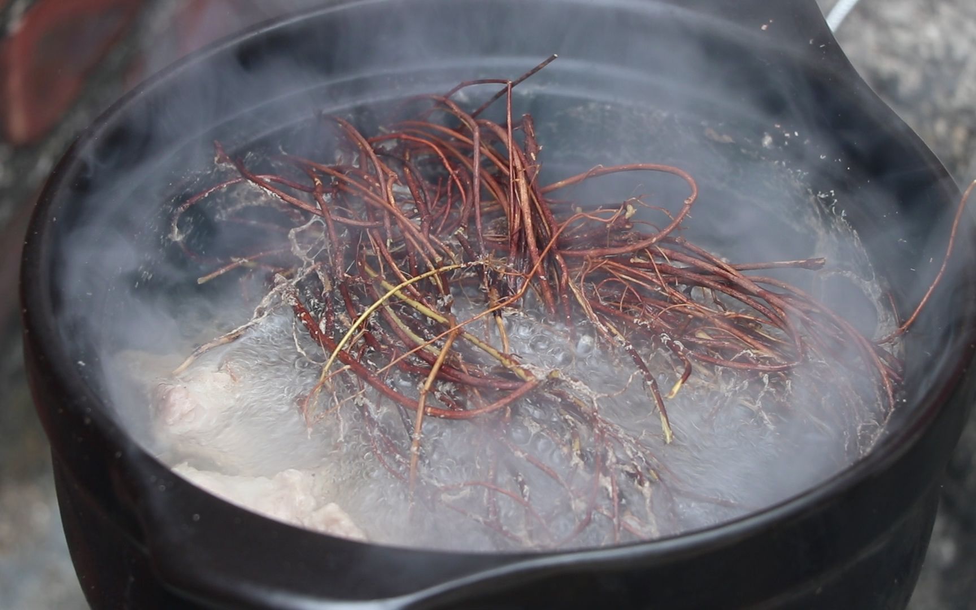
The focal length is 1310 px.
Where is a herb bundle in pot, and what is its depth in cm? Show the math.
Location: (500, 345)
Edge pixels: (201, 281), (892, 404)
Apparent size = √((892 - 201)² + (404 - 281)²) = 702 px
True size ≈ 16.5 cm
Depth = focal length × true size / apparent size = 1310 × 16.5 / 702 = 30.8 cm
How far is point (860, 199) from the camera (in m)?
0.320
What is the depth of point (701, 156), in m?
0.354
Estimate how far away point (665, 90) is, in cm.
35.2
